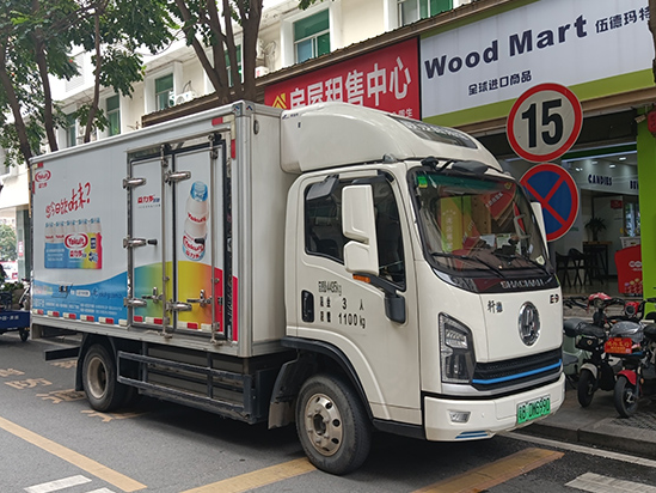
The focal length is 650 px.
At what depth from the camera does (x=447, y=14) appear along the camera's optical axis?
989cm

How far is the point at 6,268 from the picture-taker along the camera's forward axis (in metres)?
27.9

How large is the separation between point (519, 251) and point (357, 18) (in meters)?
10.8

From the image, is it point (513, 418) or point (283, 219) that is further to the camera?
point (283, 219)

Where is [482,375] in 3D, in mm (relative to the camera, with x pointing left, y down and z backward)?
(-1038, 865, -4423)

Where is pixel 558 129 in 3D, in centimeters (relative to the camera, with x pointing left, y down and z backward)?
(-220, -111, -627)

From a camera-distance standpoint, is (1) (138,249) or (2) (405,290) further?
(1) (138,249)

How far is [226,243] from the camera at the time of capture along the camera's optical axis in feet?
17.9

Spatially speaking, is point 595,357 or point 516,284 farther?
point 595,357

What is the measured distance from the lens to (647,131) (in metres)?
8.97

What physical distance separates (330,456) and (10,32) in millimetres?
9499

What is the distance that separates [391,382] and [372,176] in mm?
1477

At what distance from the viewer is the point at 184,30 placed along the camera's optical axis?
9164mm

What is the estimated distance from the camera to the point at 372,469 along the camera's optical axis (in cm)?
502

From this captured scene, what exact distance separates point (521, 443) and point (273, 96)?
29.3ft

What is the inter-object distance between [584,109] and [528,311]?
4.94 meters

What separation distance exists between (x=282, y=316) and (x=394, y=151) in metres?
1.71

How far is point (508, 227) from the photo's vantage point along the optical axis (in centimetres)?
507

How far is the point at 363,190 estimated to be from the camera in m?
4.48

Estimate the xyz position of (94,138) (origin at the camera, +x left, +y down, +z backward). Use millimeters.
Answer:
(8505, -3947, -23807)

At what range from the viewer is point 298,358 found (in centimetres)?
529

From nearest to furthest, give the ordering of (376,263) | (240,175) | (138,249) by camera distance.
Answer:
(376,263), (240,175), (138,249)

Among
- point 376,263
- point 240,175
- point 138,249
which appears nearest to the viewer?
point 376,263
